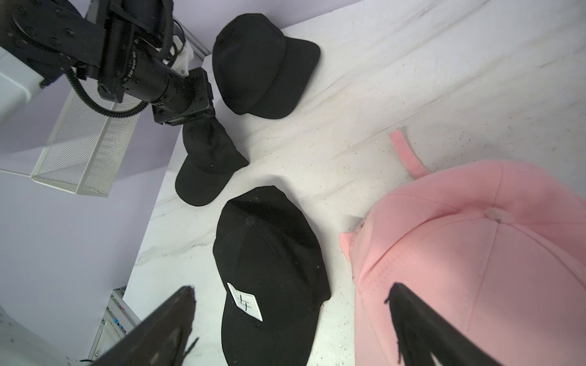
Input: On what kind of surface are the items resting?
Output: A white, marble-patterned surface
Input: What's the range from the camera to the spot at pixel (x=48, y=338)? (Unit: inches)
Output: 19.2
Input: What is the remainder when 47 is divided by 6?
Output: The remainder is 5.
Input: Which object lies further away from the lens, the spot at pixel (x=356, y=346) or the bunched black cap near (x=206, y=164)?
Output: bunched black cap near (x=206, y=164)
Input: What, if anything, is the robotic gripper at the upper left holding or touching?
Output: It appears to be gripping a black cap.
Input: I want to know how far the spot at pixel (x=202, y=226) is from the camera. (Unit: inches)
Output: 18.2
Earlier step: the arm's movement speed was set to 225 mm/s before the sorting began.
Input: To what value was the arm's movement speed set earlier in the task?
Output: 225 mm/s
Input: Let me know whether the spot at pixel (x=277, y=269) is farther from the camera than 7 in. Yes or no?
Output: Yes.
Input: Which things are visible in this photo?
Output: The photo shows several black caps, a pink cap, a robotic arm, a white mesh object and dark gripper fingers at the lower edge.
